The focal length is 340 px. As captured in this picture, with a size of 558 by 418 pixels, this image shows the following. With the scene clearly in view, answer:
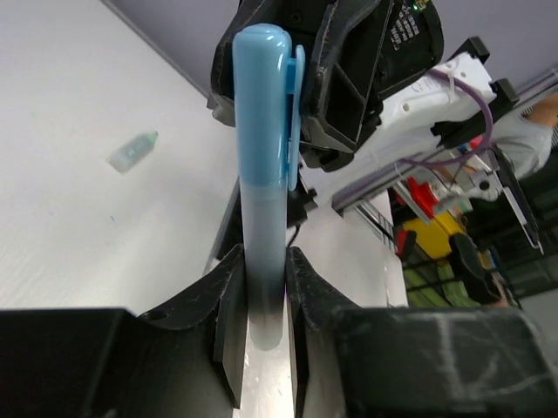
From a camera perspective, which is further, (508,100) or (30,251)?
(508,100)

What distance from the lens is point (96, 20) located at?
0.554 metres

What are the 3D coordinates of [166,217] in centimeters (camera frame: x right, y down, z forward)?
(-16.1, 0.5, 47.6)

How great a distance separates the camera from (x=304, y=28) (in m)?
0.163

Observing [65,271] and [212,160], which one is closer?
[65,271]

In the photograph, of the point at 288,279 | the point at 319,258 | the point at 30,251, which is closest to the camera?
the point at 288,279

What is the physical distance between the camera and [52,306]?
12.82 inches

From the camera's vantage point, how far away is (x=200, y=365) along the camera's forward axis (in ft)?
0.222

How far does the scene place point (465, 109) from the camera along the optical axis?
38.6 cm

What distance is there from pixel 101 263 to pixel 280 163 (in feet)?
1.138

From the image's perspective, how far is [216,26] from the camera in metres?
0.650

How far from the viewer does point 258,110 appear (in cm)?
8.7

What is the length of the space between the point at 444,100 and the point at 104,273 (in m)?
0.410

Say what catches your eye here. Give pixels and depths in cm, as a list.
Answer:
- pen [261,131]: 9.0 cm

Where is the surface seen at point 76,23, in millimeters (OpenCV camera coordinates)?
(-315, -292, 518)

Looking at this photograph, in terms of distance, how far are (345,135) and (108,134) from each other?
0.414 metres

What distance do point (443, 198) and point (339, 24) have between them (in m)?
1.509

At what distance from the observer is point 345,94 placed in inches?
6.11
